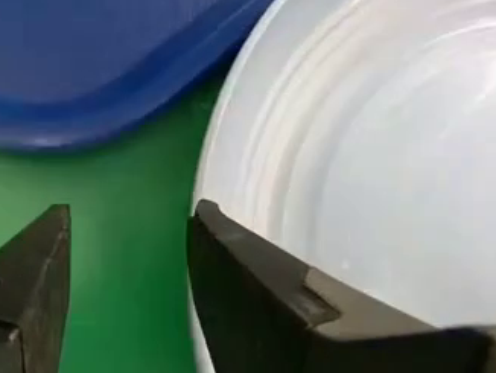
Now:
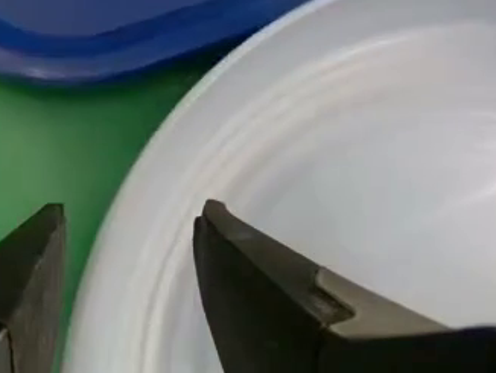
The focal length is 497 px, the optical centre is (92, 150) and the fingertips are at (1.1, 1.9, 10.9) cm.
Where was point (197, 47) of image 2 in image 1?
[210, 63]
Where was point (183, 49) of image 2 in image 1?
[198, 69]
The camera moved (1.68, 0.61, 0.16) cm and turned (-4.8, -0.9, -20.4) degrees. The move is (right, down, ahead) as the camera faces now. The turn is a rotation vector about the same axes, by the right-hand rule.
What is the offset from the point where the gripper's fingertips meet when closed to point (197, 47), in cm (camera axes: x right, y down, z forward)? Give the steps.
Match in image 1: (210, 63)
Lens distortion: small
With the camera's turn undone = (210, 63) rotated by (4.8, 0.9, 20.4) degrees = (251, 69)
Disparity in x = 251 − 197 = 54 px
Pixels from centre = 251 − 92 = 159 px
Depth = (focal length × move right − pixels from centre × move ahead) / disparity = (497 × 1.68 − 159 × 0.16) / 54 = (834.96 − 25.44) / 54 = 809.52 / 54 = 15.0 cm
Right of the camera = (x − centre x) × depth / focal length = (197 − 92) × 15.0 / 497 = 3.2 cm
Down from the camera = (y − centre y) × depth / focal length = (47 − 150) × 15.0 / 497 = -3.1 cm
From the fingertips = (right, down, depth) − fingertips = (3.2, -3.1, 15.0) − (1.1, 1.9, 10.9) = (2.1, -5.0, 4.1) cm
Is that point where the fingertips would close? no
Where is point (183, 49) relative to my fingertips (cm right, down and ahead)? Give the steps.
Match in image 1: (198, 69)
Lens distortion: small
With the camera's turn undone = (198, 69) rotated by (4.8, 0.9, 20.4) degrees = (237, 71)
Disparity in x = 237 − 183 = 54 px
Pixels from centre = 237 − 92 = 145 px
Depth = (focal length × move right − pixels from centre × move ahead) / disparity = (497 × 1.68 − 145 × 0.16) / 54 = (834.96 − 23.2) / 54 = 811.76 / 54 = 15.0 cm
Right of the camera = (x − centre x) × depth / focal length = (183 − 92) × 15.0 / 497 = 2.7 cm
Down from the camera = (y − centre y) × depth / focal length = (49 − 150) × 15.0 / 497 = -3.0 cm
From the fingertips = (right, down, depth) − fingertips = (2.7, -3.0, 15.0) − (1.1, 1.9, 10.9) = (1.6, -4.9, 4.1) cm
Is that point where the fingertips would close? no
